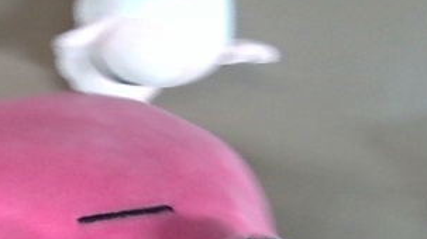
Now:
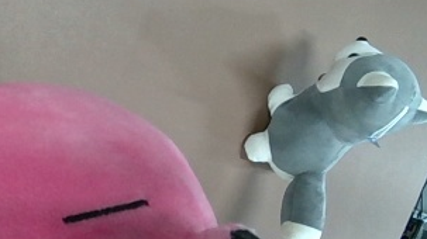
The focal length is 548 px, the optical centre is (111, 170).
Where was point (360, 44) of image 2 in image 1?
out of view
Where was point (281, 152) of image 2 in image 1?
out of view
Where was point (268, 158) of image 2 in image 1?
out of view
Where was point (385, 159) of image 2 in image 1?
out of view
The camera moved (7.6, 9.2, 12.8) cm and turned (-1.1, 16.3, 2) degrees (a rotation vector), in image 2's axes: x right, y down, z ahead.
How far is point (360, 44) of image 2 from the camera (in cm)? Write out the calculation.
In image 1: out of view, so can't triangulate
Estimated depth ≈ 66.3 cm
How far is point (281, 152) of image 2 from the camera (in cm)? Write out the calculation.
In image 1: out of view, so can't triangulate
Estimated depth ≈ 69.6 cm
